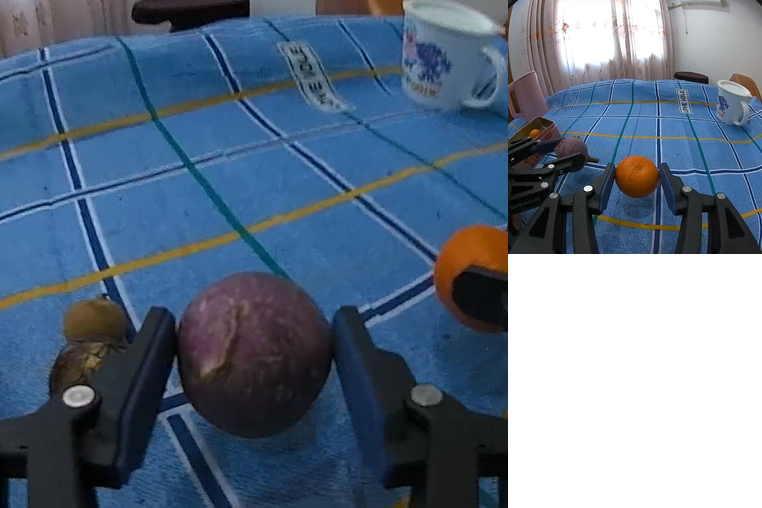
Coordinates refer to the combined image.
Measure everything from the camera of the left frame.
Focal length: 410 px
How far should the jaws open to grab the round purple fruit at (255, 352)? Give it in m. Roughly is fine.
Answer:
About 0.04 m
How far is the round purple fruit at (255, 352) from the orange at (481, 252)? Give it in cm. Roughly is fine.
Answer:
About 9 cm
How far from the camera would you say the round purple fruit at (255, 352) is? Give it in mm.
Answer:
About 98 mm
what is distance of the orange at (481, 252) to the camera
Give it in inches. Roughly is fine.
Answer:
About 5 in
